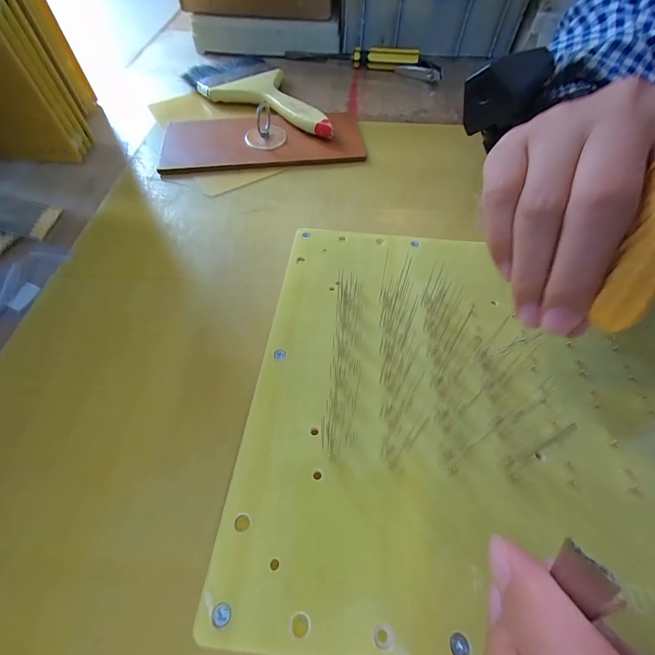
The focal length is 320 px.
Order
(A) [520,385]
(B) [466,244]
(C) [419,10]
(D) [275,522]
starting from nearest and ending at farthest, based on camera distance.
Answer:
(D) [275,522], (A) [520,385], (B) [466,244], (C) [419,10]

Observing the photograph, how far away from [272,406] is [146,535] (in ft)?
0.298

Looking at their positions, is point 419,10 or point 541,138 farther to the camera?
point 419,10

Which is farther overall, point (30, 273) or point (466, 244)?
point (30, 273)

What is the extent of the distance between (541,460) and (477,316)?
0.071m

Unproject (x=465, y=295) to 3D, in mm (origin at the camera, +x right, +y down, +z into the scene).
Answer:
(76, -18, 176)

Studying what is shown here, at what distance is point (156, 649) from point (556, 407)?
0.195 metres

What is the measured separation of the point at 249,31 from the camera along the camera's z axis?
40.7 centimetres

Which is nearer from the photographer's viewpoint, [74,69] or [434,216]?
[434,216]

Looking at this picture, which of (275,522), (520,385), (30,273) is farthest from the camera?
(30,273)

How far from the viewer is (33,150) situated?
0.297 meters

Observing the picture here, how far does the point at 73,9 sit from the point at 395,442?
0.943 meters

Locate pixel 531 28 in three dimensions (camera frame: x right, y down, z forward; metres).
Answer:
(0.246, -0.361, 0.386)

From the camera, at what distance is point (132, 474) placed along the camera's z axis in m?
0.166

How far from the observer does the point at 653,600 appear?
0.320 ft

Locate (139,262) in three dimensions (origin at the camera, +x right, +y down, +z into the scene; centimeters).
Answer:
(-14.0, -4.9, 23.8)

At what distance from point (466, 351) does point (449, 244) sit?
8.3 centimetres

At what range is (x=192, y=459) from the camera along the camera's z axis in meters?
0.173

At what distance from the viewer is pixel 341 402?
13.5 cm

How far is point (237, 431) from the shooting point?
18.5 centimetres

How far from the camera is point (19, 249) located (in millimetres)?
246

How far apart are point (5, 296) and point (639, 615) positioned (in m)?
0.359

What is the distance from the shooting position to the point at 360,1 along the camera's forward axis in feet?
1.277
